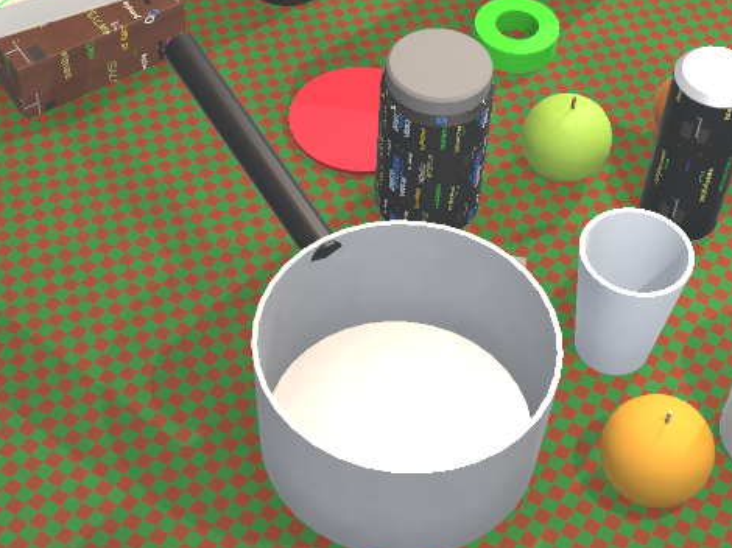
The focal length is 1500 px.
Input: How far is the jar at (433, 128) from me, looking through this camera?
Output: Roughly 0.901 meters.
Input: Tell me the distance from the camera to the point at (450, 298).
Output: Roughly 0.911 meters.
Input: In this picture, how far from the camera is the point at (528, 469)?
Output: Roughly 0.842 meters.
